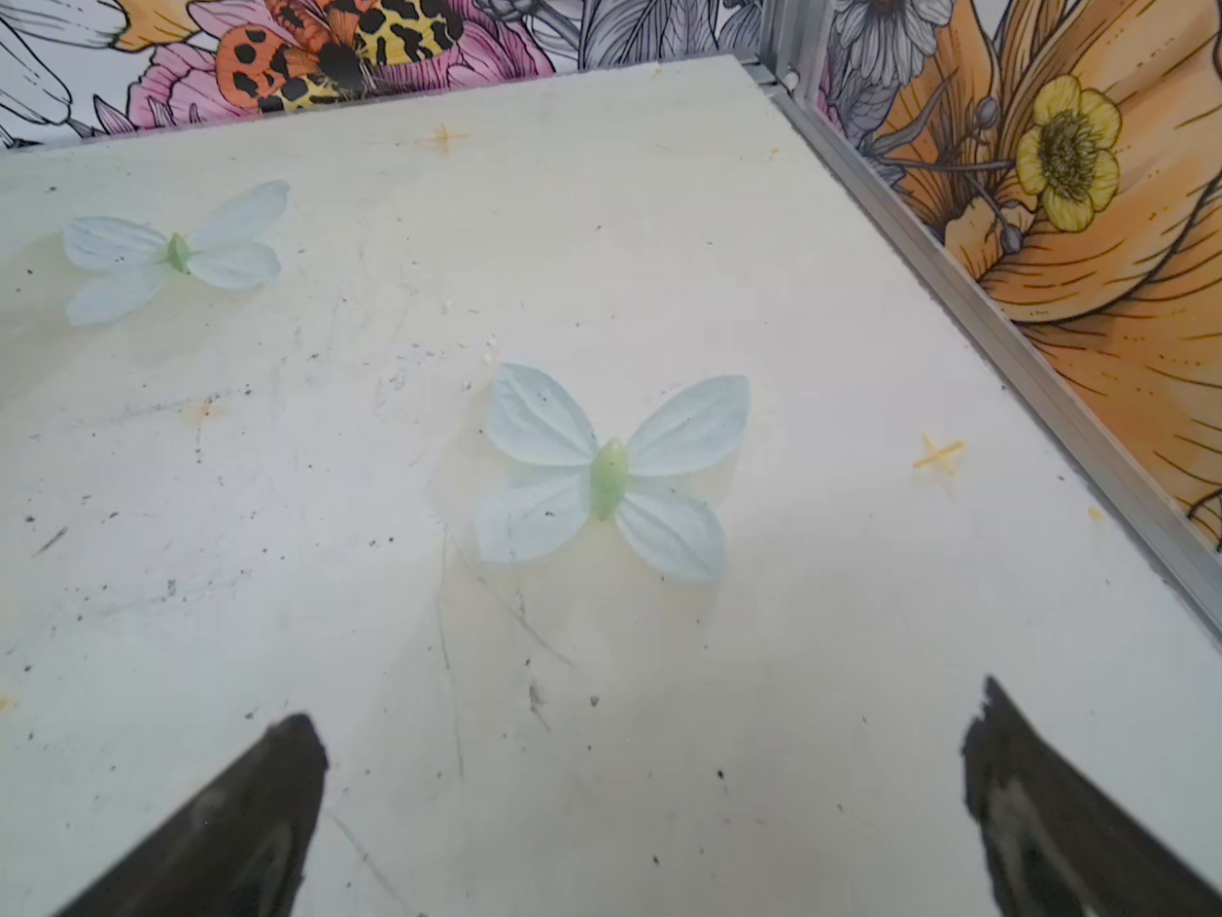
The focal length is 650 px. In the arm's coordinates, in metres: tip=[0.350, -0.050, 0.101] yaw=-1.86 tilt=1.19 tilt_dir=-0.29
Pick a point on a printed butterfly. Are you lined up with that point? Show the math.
Printed butterfly: at (363, 24)
Going straight down, the gripper lands at: (641, 848)
Offset right in the image: about -0.175 m
Offset up in the image: about 0.400 m
Image right, in the arm's axes = (cos(yaw), sin(yaw)) = (cos(-1.86), sin(-1.86)) = (-0.285, -0.958)
Image up, in the arm's axes = (-sin(yaw), cos(yaw)) = (0.958, -0.285)
Move = offset right * image right + offset up * image up = -0.175 * (-0.285, -0.958) + 0.400 * (0.958, -0.285) = (0.433, 0.054) m
Target = tip + move = (0.350, -0.050) + (0.433, 0.054) = (0.783, 0.004) m
Distance to move = sqrt(0.433^2 + 0.054^2) = 0.436 m
Lined up (within 0.02 m)? 0.436 >= 0.02, so no
